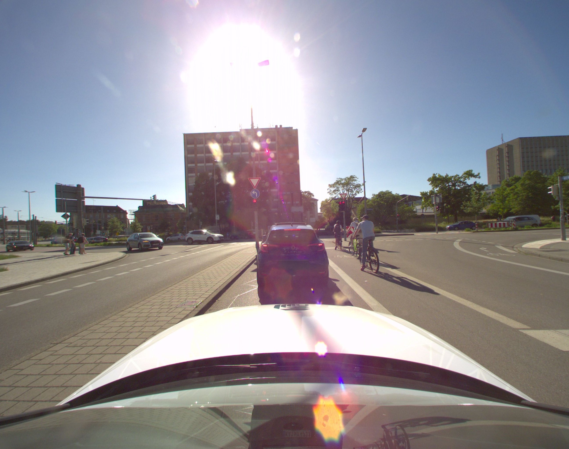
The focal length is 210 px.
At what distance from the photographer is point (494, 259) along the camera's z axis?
27.2ft

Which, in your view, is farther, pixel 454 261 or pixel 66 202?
pixel 66 202

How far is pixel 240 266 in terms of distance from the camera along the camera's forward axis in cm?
747

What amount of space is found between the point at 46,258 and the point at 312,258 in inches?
875

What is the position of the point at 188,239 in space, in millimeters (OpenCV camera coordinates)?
(-11540, 1893, 24655)

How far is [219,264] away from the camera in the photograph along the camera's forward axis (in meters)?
7.81

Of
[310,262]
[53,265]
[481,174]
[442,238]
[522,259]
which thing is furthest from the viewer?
[481,174]

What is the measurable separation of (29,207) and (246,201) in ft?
194

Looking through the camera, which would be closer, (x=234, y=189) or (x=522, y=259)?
(x=522, y=259)

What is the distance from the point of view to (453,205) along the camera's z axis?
138 ft

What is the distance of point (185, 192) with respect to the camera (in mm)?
79202

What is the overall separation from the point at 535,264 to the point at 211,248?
58.9 feet

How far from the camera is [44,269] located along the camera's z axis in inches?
402

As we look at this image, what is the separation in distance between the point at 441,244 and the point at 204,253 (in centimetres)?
1475

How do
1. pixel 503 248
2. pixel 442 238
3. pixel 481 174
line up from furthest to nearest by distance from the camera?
pixel 481 174, pixel 442 238, pixel 503 248

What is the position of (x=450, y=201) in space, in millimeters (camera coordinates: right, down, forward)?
(33186, -4483, 43518)

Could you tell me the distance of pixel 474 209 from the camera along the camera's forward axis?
35.6 m

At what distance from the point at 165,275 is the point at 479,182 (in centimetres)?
5443

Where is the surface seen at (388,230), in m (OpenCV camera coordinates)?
(19.81, 1.38, 42.13)

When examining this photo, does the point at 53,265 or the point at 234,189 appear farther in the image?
the point at 234,189

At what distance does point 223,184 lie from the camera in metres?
51.9

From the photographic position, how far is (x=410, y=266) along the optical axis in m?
7.42

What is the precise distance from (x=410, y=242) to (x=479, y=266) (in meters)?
7.83
